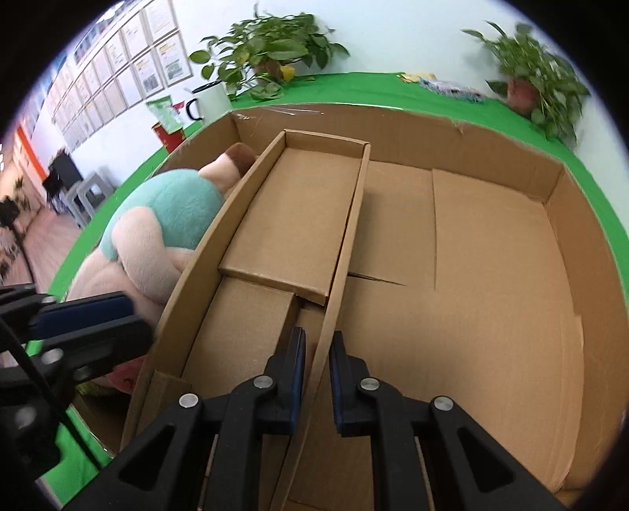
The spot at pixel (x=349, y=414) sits 6.6 centimeters from the camera.
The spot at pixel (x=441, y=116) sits 17.6 centimeters from the camera.
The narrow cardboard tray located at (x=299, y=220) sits 14.9 centimeters from the camera.
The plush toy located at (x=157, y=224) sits 10.4 centimeters from the camera.
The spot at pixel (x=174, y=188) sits 11.8 centimeters from the camera.
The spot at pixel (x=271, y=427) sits 6.3 centimeters from the camera.
